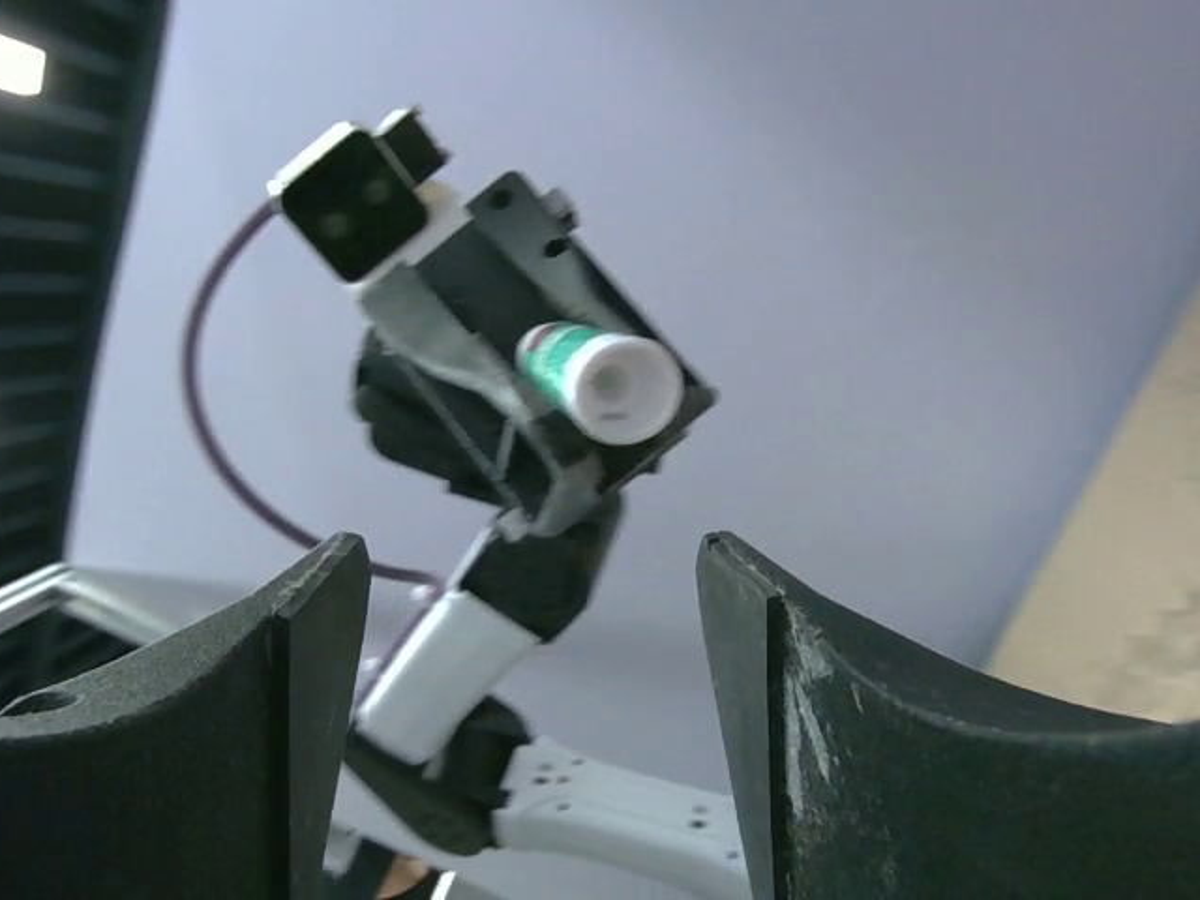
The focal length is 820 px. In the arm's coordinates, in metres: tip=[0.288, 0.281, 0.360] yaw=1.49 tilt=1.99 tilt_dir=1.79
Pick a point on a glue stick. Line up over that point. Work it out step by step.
Glue stick: pixel (606, 374)
Spot straight below the gripper: right of the picture
Error right in the picture ≈ 0.039 m (measured in the arm's xy plane; from this camera angle, the point appears left of the landing spot)
Error up in the picture ≈ -0.020 m
Picture right, in the arm's axes = (cos(yaw), sin(yaw)) = (cos(1.49), sin(1.49)) = (0.081, 0.997)
Picture up, in the arm's axes = (-sin(yaw), cos(yaw)) = (-0.997, 0.081)
Move = error right * picture right + error up * picture up = 0.039 * (0.081, 0.997) + (-0.020) * (-0.997, 0.081) = (0.023, 0.037) m
Target = tip + move = (0.288, 0.281) + (0.023, 0.037) = (0.311, 0.318) m
Length of the move = sqrt(0.023^2 + 0.037^2) = 0.044 m
Lined up already (within 0.02 m)? 0.044 >= 0.02, so no
